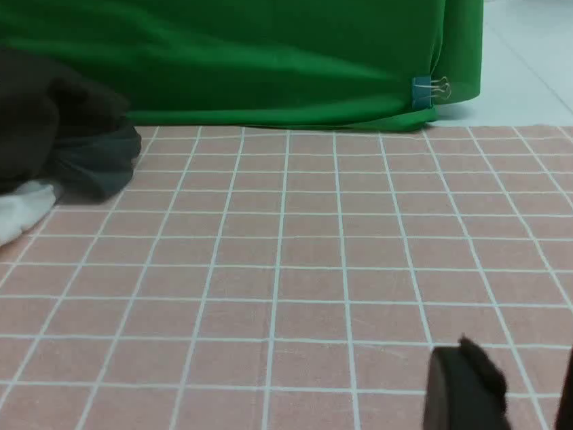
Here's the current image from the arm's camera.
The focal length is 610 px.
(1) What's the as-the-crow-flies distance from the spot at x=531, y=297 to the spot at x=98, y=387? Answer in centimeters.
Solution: 27.7
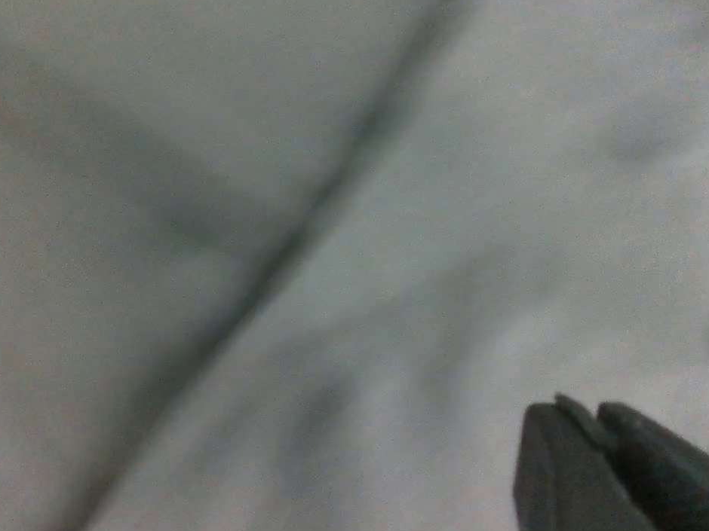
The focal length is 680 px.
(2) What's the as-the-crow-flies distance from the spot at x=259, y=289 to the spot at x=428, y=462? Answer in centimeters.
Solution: 8.2
